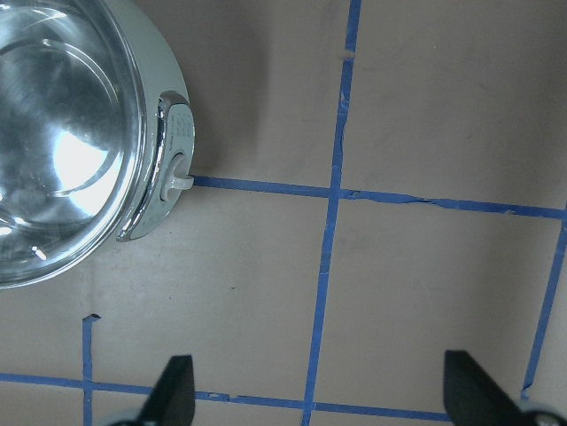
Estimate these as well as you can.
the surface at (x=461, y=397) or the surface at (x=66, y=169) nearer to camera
the surface at (x=461, y=397)
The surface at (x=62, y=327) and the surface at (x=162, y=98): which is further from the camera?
the surface at (x=62, y=327)
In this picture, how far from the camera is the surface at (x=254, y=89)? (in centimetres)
39.1cm
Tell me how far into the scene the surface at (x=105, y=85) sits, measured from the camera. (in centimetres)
34.8cm
